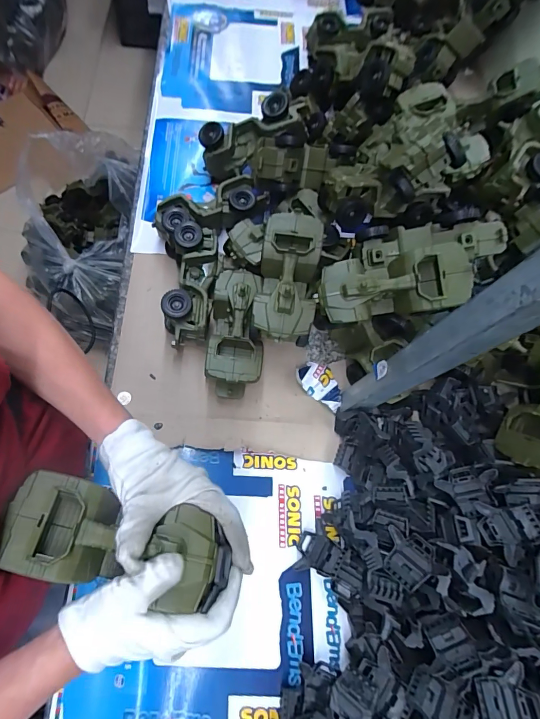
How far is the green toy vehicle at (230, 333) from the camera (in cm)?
56.4
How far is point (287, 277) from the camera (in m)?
0.486
